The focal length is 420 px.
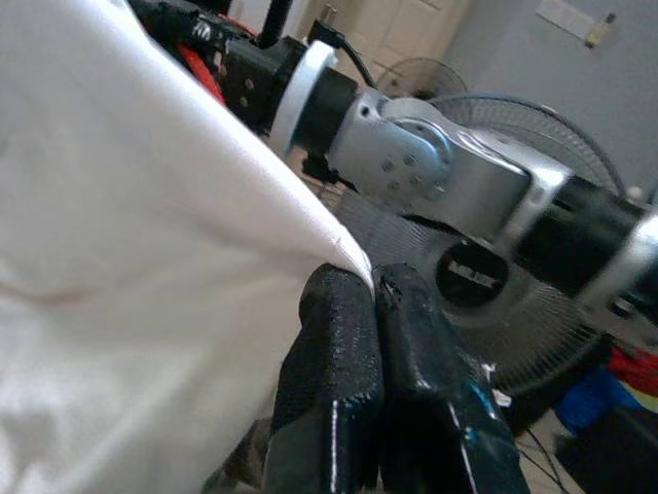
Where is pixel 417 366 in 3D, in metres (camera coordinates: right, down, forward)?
(0.013, 0.017, 0.060)

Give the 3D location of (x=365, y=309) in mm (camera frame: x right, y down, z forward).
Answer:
(6, 11, 72)

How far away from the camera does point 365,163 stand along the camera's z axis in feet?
0.757

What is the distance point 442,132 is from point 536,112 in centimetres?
39.2

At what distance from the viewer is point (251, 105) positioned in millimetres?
230

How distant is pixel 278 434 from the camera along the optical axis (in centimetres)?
6.0

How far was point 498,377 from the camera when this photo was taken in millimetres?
623

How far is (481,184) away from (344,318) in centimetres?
17.8

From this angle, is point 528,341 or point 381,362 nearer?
point 381,362

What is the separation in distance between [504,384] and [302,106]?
55.6 centimetres

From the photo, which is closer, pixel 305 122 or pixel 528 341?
pixel 305 122

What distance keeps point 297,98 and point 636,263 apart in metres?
0.191

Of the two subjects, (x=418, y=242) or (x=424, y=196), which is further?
(x=418, y=242)

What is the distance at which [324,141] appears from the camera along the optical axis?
9.17 inches

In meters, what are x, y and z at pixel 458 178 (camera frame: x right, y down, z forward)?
(0.068, -0.036, 0.223)

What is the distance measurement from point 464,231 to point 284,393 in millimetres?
195

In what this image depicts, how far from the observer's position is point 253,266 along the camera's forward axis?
103mm

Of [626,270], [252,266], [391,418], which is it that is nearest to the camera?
[391,418]

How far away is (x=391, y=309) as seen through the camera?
72 mm

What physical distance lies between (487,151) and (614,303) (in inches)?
4.06

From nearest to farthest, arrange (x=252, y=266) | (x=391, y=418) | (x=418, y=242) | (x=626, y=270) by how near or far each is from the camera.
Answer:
(x=391, y=418)
(x=252, y=266)
(x=626, y=270)
(x=418, y=242)

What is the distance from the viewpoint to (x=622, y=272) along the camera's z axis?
20.9 cm

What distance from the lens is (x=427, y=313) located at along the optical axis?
0.070m
